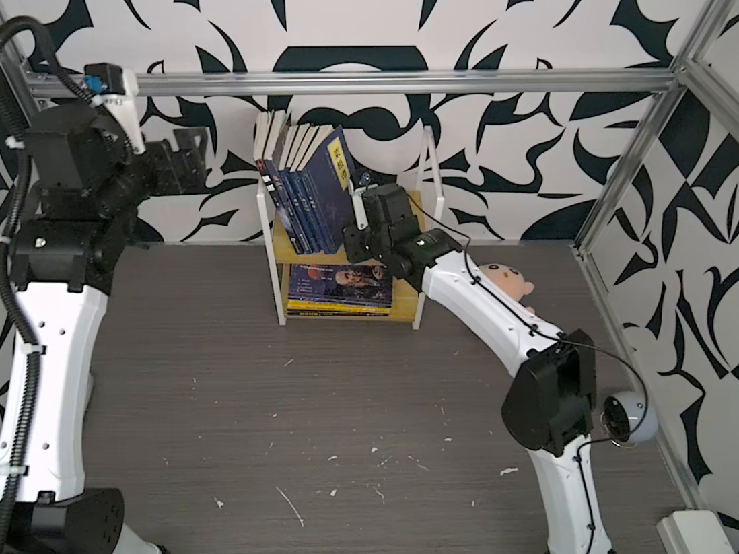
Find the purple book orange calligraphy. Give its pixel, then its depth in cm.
(270, 170), 80.4 cm
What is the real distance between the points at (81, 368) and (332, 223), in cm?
54.8
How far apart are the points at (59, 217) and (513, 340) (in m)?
0.49
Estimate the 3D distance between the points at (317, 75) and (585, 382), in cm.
70.6
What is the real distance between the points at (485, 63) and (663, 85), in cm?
34.8
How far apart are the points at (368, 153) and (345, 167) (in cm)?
20.2
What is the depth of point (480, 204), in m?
1.22
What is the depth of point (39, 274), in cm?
44.5
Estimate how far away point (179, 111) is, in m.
1.02
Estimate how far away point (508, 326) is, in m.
0.59
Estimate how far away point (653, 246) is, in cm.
103.9
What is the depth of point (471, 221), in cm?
124.8
